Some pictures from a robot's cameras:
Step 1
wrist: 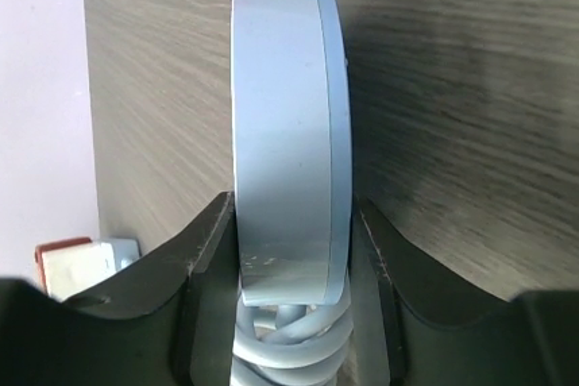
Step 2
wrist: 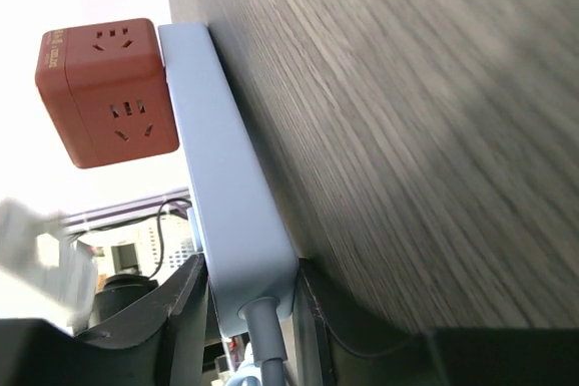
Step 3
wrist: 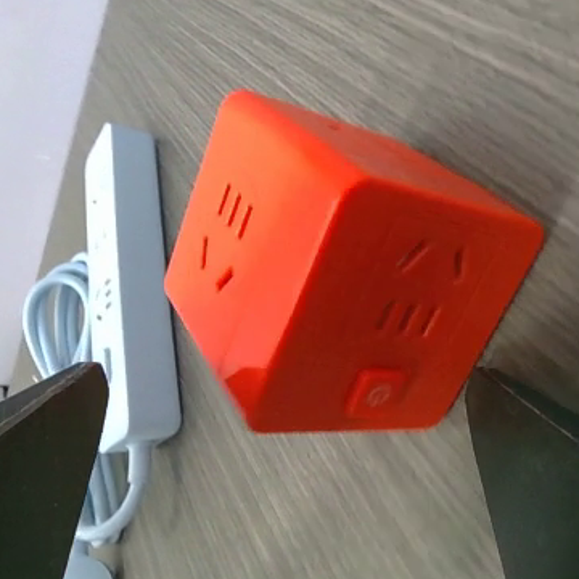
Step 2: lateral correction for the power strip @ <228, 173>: left by 8 mm
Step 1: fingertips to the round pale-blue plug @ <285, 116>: 38 mm
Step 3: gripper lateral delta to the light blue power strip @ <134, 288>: left by 75 mm
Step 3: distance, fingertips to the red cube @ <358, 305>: 34 mm
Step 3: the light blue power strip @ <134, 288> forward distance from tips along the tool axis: 117 mm
